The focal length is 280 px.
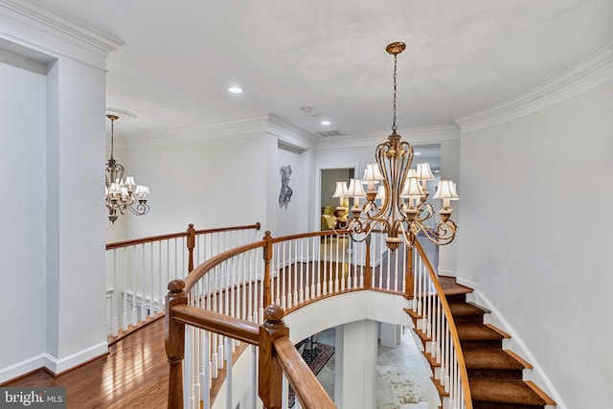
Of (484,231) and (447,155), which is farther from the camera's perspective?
(447,155)

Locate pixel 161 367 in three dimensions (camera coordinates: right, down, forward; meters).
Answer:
(-1.17, 1.31, 2.27)

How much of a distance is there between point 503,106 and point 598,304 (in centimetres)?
258

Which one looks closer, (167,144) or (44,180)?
(44,180)

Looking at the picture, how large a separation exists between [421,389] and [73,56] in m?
7.98

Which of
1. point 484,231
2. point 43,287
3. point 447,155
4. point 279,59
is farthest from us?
point 447,155

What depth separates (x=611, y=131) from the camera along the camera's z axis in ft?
7.97

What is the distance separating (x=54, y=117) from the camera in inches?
83.3

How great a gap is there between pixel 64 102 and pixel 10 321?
163cm

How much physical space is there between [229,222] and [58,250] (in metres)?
3.01

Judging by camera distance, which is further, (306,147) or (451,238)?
(306,147)

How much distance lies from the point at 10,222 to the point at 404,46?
3.32 m

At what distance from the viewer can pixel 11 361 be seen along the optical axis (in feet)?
6.63

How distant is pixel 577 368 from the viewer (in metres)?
2.70

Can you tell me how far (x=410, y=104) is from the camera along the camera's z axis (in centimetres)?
396

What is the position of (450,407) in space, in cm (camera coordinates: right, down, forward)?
(154, 217, 301)

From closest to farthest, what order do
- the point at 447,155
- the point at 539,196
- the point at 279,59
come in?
1. the point at 279,59
2. the point at 539,196
3. the point at 447,155

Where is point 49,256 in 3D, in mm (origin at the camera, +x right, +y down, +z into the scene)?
(-1957, 394, 2146)

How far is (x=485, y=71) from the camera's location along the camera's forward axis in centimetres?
290

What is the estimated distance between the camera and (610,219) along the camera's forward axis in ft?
7.90

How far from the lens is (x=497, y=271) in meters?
3.98

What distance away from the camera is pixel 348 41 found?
2373 mm

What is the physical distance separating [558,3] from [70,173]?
3652mm
